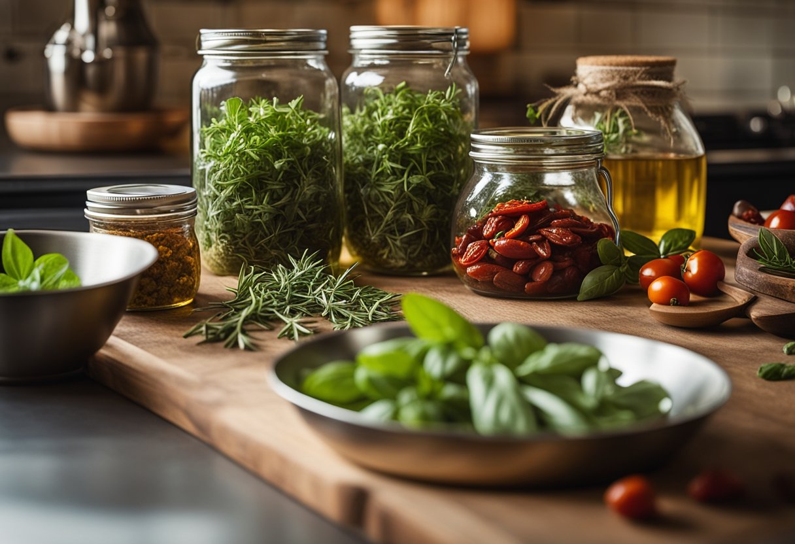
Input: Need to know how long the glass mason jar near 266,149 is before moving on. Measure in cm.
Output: ~16.2 centimeters
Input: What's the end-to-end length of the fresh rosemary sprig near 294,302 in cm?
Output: ~14.0 centimeters
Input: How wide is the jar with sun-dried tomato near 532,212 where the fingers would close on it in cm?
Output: ~10.7 centimeters
